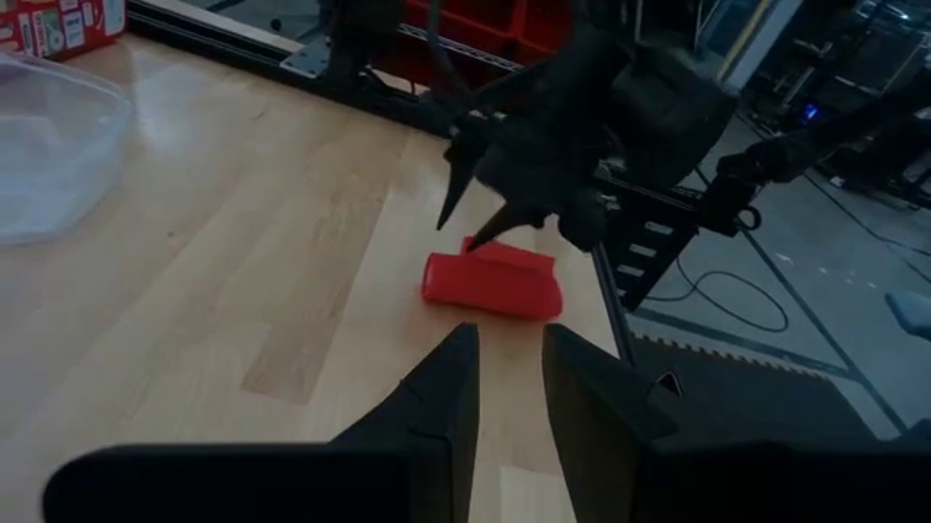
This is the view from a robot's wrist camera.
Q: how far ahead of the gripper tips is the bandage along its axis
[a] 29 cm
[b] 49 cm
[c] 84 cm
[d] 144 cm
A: a
